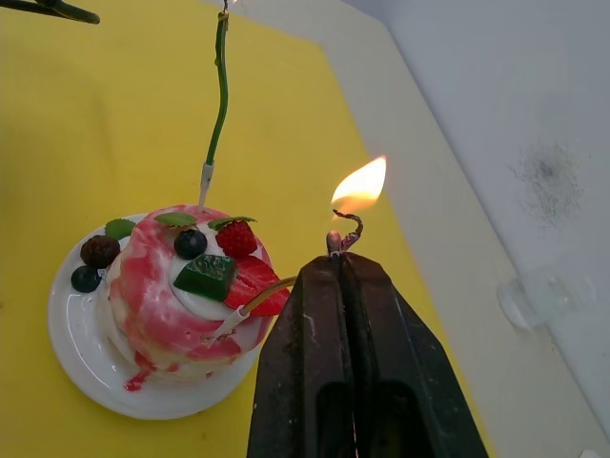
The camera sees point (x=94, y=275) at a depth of 7.6 in.
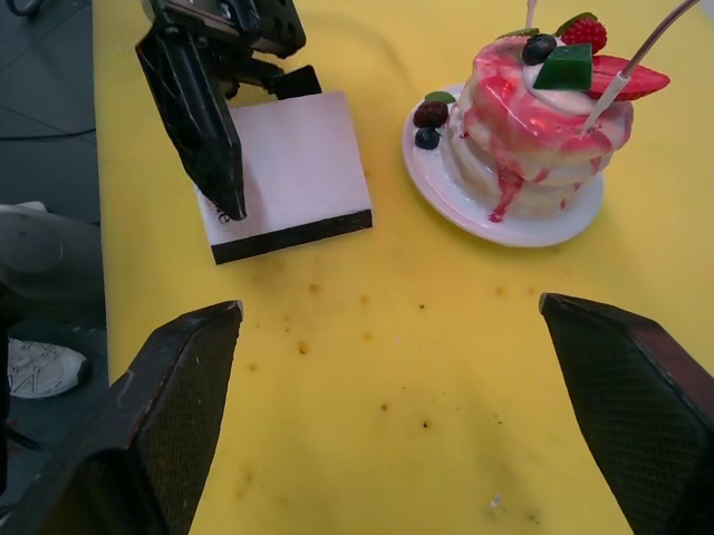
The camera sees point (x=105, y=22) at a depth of 11.5 in.
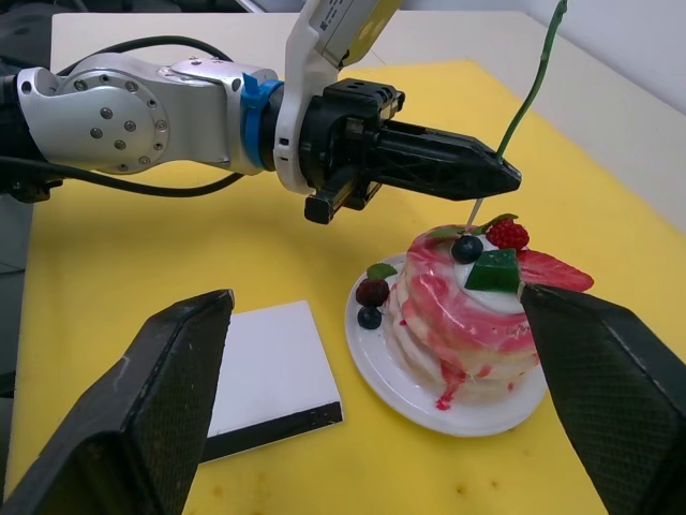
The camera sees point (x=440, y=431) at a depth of 8.3 in.
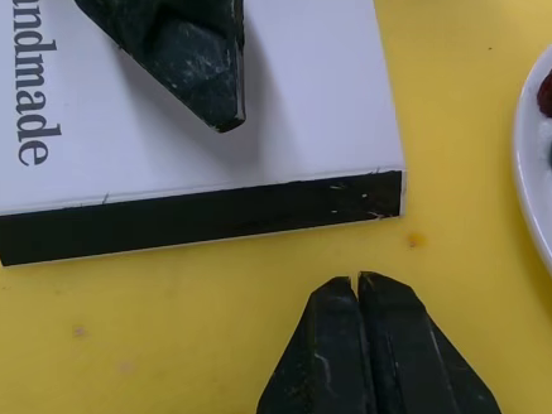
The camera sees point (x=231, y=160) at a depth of 4.1 in.
